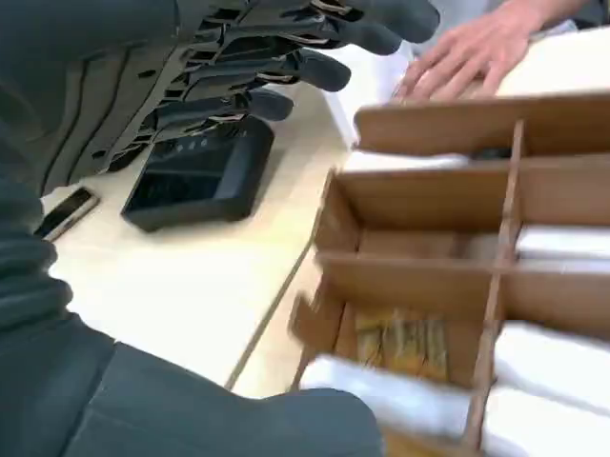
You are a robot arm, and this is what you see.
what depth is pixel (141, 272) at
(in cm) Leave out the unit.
47.6
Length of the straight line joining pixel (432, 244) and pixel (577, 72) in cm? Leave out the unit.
31.0
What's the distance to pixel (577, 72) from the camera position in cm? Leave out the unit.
40.3
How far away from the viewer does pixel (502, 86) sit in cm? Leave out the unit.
43.6
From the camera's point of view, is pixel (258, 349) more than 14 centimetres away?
yes
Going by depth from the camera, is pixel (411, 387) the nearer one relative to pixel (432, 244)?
yes
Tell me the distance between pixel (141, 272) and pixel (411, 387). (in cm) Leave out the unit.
36.0
